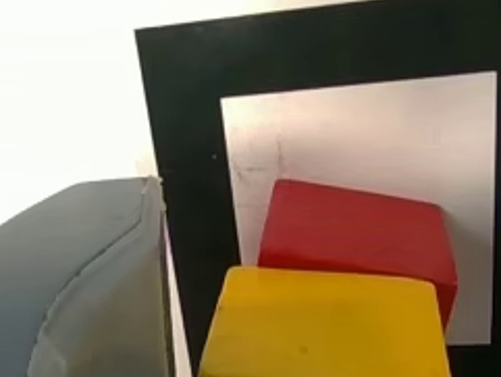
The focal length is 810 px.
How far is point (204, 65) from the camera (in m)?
0.19
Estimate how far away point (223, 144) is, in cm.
19.7
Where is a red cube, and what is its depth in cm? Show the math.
Position in the image: (362, 230)
Edges: (268, 210), (456, 269)
Span in pixels = √((456 − 268)² + (269 − 210)²) = 197 px
Actual span ≈ 4.2 cm
Depth = focal length × actual span / span in pixels = 810 × 4.2 / 197 = 17.3 cm
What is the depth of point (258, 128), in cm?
19.3
